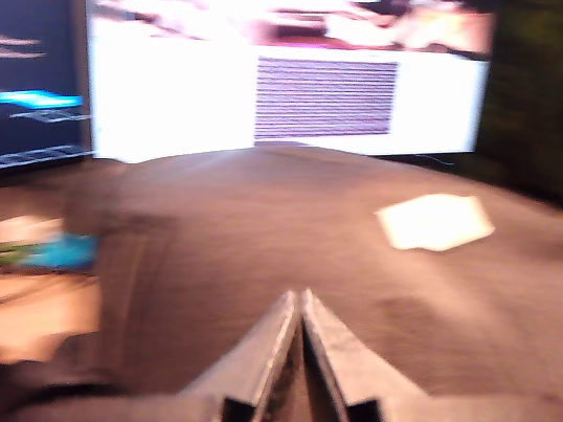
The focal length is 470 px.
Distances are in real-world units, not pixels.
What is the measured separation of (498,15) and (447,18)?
9.6cm

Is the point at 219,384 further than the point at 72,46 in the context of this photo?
No

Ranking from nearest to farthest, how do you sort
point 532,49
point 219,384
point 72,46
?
point 219,384 < point 72,46 < point 532,49

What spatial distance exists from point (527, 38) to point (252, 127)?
18.61 inches

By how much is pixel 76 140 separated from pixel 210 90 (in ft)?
0.559

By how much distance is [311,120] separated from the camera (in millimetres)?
658

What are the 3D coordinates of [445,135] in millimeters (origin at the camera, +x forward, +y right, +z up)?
(749, 260, 120)

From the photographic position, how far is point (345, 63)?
64.9 cm

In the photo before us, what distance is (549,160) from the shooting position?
0.802m

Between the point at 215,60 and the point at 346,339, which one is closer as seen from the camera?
the point at 346,339

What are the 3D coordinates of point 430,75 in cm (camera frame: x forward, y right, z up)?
(70.3, 22.2, 20.1)

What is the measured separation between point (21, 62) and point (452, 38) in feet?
1.864

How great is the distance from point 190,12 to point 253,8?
7.8cm

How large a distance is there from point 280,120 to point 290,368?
1.815ft

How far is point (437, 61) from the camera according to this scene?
2.296 ft

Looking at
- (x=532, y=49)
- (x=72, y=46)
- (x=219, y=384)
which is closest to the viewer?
(x=219, y=384)

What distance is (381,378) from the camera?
0.085 m

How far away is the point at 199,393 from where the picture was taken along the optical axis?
0.078 m

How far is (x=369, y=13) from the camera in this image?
63.8cm

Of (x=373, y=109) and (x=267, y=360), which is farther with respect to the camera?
(x=373, y=109)

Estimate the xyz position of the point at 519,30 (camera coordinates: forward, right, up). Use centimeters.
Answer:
(74.1, 37.4, 28.3)

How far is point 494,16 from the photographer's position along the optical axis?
71.0cm

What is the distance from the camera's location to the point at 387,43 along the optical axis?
66.2 centimetres
